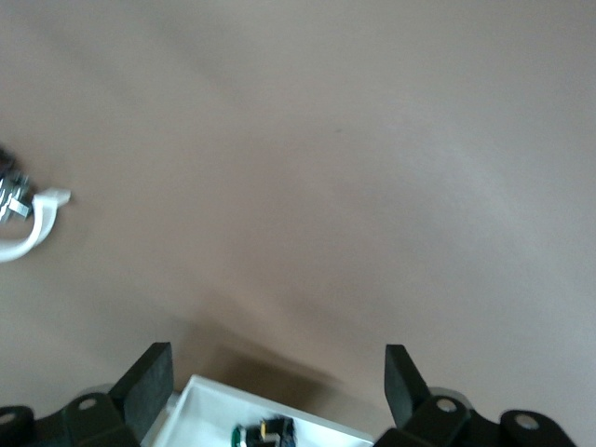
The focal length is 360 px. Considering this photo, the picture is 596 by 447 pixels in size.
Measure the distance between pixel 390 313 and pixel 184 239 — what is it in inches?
11.01

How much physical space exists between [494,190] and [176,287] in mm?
397

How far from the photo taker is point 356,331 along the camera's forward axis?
0.493 m

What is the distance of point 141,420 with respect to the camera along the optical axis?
0.123 meters

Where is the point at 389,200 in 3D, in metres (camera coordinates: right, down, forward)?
(0.099, -0.030, 0.402)

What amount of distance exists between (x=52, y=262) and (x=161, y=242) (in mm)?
147

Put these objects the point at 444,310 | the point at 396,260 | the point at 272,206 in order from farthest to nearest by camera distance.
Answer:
1. the point at 444,310
2. the point at 396,260
3. the point at 272,206

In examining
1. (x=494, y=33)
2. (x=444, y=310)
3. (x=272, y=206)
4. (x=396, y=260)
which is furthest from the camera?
(x=444, y=310)

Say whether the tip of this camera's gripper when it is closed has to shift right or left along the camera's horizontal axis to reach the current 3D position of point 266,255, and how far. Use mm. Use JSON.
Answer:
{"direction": "left", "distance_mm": 31}

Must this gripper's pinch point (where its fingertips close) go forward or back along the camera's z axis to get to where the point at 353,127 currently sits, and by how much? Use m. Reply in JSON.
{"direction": "forward", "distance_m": 0.201}

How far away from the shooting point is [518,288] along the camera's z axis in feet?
1.489

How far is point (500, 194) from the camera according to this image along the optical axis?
0.396 m

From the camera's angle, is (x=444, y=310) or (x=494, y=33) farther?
(x=444, y=310)

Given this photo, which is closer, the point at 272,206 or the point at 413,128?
the point at 413,128

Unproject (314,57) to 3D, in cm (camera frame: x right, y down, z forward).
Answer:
(1.2, -15.9, 33.6)

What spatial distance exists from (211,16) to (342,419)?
22.98 inches

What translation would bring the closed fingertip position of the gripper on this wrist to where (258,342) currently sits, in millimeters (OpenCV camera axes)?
(-49, 99, 341)

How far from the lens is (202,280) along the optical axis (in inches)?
18.03

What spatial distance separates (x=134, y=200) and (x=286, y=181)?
0.175m

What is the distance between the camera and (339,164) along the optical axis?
1.259 feet

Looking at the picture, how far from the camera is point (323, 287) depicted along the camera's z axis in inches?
18.09

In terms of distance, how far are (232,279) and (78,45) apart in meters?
0.293

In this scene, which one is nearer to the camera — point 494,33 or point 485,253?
point 494,33

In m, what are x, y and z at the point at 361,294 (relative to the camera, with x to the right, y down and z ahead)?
(0.078, 0.086, 0.464)

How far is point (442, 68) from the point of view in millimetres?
338

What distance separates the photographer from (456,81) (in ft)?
1.127

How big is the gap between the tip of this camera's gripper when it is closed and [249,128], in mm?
265
